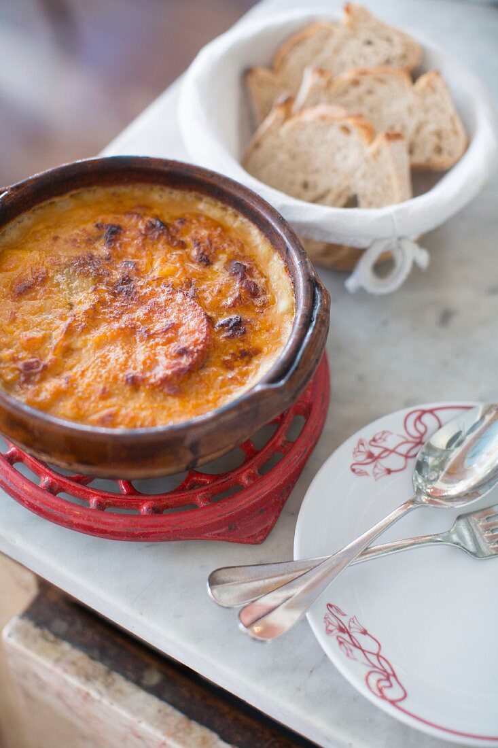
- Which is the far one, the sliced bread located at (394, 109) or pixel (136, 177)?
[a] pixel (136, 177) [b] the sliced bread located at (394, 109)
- [b] the sliced bread located at (394, 109)
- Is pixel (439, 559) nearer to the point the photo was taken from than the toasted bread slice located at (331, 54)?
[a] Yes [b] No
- [a] Yes
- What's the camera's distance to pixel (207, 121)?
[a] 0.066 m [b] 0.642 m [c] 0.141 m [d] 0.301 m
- [b] 0.642 m
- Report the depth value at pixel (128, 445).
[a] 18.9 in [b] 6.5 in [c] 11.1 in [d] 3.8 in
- [a] 18.9 in
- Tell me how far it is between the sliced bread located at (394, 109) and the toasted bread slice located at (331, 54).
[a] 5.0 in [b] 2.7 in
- [b] 2.7 in
